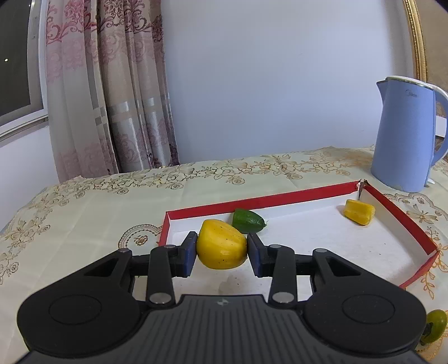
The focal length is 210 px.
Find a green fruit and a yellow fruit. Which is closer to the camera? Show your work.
Green fruit: pixel (246, 221), depth ≈ 25.7 cm
Yellow fruit: pixel (221, 247), depth ≈ 13.0 cm
Comparison: 13.0 < 25.7
Closer to the camera: yellow fruit
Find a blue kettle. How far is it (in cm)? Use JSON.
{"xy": [392, 153], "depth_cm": 32.1}
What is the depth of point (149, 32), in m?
0.769
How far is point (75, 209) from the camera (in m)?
0.361
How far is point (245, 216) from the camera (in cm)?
26.0
